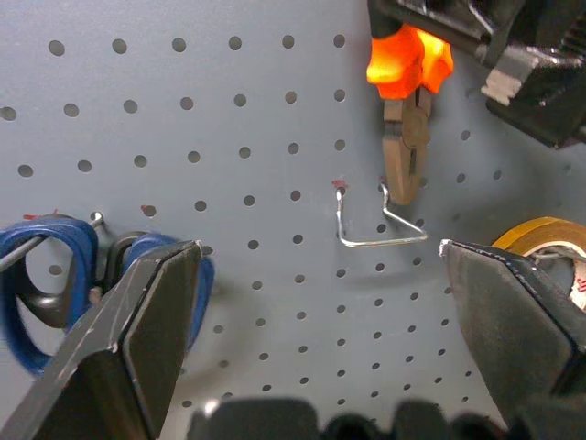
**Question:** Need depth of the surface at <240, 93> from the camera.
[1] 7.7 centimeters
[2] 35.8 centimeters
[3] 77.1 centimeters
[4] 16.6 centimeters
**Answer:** [4]

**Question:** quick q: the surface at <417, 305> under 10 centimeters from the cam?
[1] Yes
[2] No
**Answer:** [2]

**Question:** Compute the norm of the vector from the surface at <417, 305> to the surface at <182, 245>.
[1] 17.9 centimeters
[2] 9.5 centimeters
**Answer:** [1]

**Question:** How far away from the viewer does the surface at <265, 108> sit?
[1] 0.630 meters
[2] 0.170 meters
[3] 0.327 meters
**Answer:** [2]

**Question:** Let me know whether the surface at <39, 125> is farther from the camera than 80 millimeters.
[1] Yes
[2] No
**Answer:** [1]

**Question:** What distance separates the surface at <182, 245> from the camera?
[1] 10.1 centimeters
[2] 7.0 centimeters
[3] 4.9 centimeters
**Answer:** [1]

